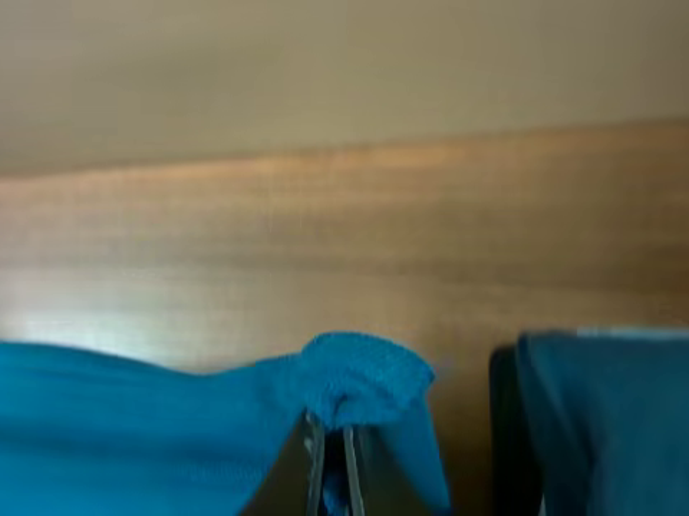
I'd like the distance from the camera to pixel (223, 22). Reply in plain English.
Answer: 0.275 metres.
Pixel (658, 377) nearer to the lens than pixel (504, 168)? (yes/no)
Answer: yes
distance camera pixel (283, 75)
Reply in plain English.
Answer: I'd say 0.315 metres.
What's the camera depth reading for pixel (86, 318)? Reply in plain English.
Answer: It's roughly 0.366 metres from the lens.
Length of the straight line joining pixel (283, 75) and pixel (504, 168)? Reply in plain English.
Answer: About 0.179 metres, straight-line.
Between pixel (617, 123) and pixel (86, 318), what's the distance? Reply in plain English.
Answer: Looks like 0.442 metres.
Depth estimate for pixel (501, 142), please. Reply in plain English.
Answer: Its depth is about 0.367 metres.
